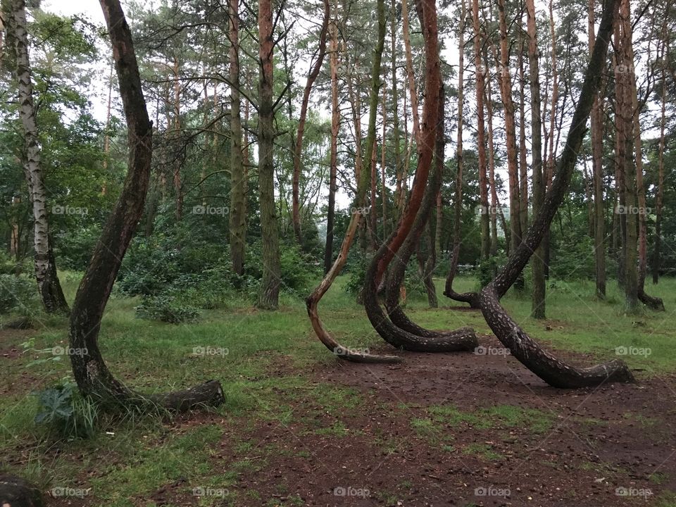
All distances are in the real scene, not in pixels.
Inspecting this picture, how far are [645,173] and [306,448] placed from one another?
102ft

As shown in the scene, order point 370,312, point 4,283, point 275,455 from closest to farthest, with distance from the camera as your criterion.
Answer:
point 275,455, point 370,312, point 4,283

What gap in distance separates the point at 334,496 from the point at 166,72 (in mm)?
26007

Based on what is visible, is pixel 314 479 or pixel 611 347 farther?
pixel 611 347

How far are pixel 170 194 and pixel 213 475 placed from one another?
929 inches

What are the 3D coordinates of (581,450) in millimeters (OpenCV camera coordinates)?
(2104, 1702, 4023)

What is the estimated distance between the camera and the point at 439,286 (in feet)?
68.4

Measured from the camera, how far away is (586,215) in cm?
3475

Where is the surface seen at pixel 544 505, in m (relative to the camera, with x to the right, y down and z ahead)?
(1.40, 1.71, 3.16)

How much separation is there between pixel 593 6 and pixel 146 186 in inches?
589

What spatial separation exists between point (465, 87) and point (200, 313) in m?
14.5

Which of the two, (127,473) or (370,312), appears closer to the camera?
(127,473)

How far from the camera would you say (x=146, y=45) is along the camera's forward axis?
12742 millimetres

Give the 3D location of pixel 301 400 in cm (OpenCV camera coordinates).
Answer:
(-40, 161, 512)

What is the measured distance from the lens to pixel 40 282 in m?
8.74

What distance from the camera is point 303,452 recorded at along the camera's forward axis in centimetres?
385

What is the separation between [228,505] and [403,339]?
16.7 feet

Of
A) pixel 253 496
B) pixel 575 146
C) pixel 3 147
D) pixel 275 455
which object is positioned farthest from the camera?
pixel 3 147

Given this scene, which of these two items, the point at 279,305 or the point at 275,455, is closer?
the point at 275,455

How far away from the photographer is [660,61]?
612 inches

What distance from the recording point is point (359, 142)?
63.9 ft

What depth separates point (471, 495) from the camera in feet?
10.7

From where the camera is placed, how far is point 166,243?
689 inches
